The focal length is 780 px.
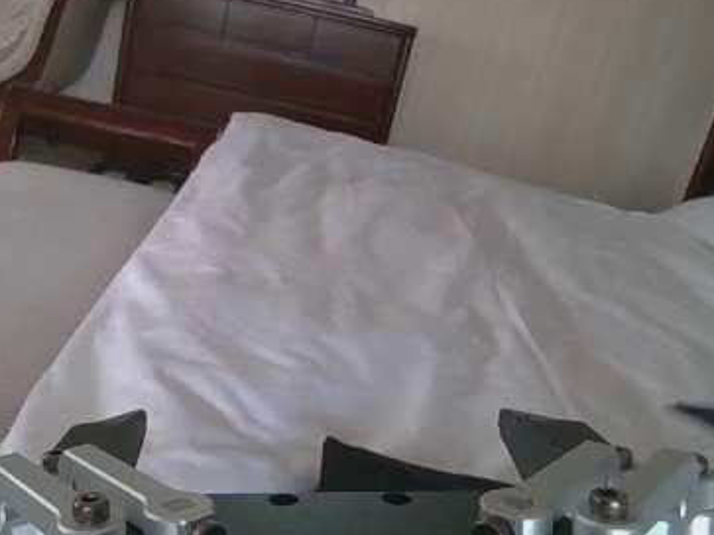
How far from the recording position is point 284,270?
86.0cm

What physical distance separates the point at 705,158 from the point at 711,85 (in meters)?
0.340

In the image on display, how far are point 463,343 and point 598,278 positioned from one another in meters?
0.428

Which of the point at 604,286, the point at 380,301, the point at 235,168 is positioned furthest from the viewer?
the point at 235,168

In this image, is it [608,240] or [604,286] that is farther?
[608,240]

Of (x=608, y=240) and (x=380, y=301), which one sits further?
(x=608, y=240)

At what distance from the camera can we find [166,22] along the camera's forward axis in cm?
302.4

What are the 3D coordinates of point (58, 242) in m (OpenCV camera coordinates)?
(-0.488, -0.040, 1.225)

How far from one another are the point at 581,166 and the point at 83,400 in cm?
357.7

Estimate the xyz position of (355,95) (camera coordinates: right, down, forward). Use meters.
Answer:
(-0.012, -0.706, 3.179)

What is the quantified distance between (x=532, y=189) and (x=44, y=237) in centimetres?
99.0

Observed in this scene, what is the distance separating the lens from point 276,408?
22.74 inches

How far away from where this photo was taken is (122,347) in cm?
64.3

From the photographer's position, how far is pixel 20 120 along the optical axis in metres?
1.643

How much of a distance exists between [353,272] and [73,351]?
13.79 inches

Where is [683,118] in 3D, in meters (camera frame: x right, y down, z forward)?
(1.540, -0.708, 3.815)

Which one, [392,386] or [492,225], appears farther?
[492,225]

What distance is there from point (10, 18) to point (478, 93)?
6.848 feet

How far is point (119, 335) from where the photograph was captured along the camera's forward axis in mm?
676

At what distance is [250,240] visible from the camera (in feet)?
3.095

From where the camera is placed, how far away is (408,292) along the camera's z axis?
88.6cm

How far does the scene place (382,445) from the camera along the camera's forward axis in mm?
580

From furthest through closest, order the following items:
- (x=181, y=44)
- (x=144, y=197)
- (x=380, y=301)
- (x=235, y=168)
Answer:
(x=181, y=44), (x=144, y=197), (x=235, y=168), (x=380, y=301)
